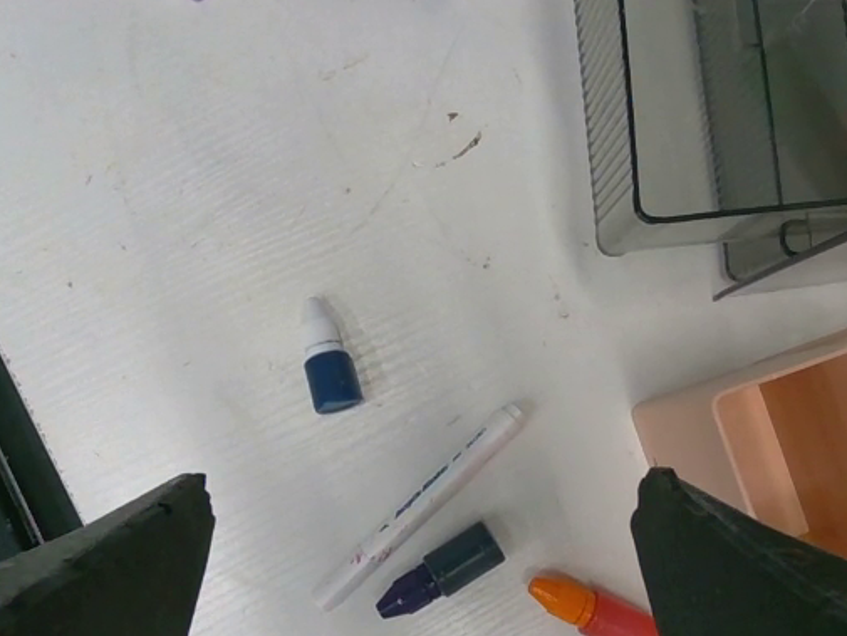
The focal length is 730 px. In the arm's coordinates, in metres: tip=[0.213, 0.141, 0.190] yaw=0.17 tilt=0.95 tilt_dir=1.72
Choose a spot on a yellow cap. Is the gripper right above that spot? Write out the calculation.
Yellow cap: pixel (567, 599)
Going straight down, the gripper lands at: (412, 471)
Error right in the picture ≈ 0.067 m
Error up in the picture ≈ -0.055 m
Picture right, in the arm's axes = (cos(yaw), sin(yaw)) = (cos(0.17), sin(0.17)) = (0.986, 0.169)
Picture up, in the arm's axes = (-sin(yaw), cos(yaw)) = (-0.169, 0.986)
Move = error right × picture right + error up × picture up = 0.067 × (0.986, 0.169) + (-0.055) × (-0.169, 0.986) = (0.075, -0.043) m
Target = tip + move = (0.213, 0.141) + (0.075, -0.043) = (0.288, 0.098) m
Length of the move = √(0.075² + (-0.043)²) = 0.086 m
Lined up (within 0.02 m)? 0.086 ≥ 0.02, so no
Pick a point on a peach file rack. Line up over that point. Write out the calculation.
Peach file rack: pixel (795, 435)
Going straight down, the gripper lands at: (412, 471)
Error right in the picture ≈ 0.169 m
Error up in the picture ≈ 0.016 m
Picture right, in the arm's axes = (cos(yaw), sin(yaw)) = (cos(0.17), sin(0.17)) = (0.986, 0.169)
Picture up, in the arm's axes = (-sin(yaw), cos(yaw)) = (-0.169, 0.986)
Move = error right × picture right + error up × picture up = 0.169 × (0.986, 0.169) + 0.016 × (-0.169, 0.986) = (0.164, 0.044) m
Target = tip + move = (0.213, 0.141) + (0.164, 0.044) = (0.377, 0.185) m
Length of the move = √(0.164² + 0.044²) = 0.170 m
Lined up before the move (within 0.02 m)? 0.170 ≥ 0.02, so no
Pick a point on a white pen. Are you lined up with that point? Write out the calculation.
White pen: pixel (498, 430)
Going straight down, the gripper lands at: (412, 471)
Error right in the picture ≈ 0.038 m
Error up in the picture ≈ 0.018 m
Picture right, in the arm's axes = (cos(yaw), sin(yaw)) = (cos(0.17), sin(0.17)) = (0.986, 0.169)
Picture up, in the arm's axes = (-sin(yaw), cos(yaw)) = (-0.169, 0.986)
Move = error right × picture right + error up × picture up = 0.038 × (0.986, 0.169) + 0.018 × (-0.169, 0.986) = (0.034, 0.024) m
Target = tip + move = (0.213, 0.141) + (0.034, 0.024) = (0.247, 0.165) m
Length of the move = √(0.034² + 0.024²) = 0.042 m
Lined up (within 0.02 m)? 0.042 ≥ 0.02, so no
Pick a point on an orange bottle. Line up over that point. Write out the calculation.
Orange bottle: pixel (613, 623)
Going straight down, the gripper lands at: (412, 471)
Error right in the picture ≈ 0.085 m
Error up in the picture ≈ -0.064 m
Picture right, in the arm's axes = (cos(yaw), sin(yaw)) = (cos(0.17), sin(0.17)) = (0.986, 0.169)
Picture up, in the arm's axes = (-sin(yaw), cos(yaw)) = (-0.169, 0.986)
Move = error right × picture right + error up × picture up = 0.085 × (0.986, 0.169) + (-0.064) × (-0.169, 0.986) = (0.095, -0.049) m
Target = tip + move = (0.213, 0.141) + (0.095, -0.049) = (0.308, 0.092) m
Length of the move = √(0.095² + (-0.049)²) = 0.107 m
Lined up before the move (within 0.02 m)? 0.107 ≥ 0.02, so no
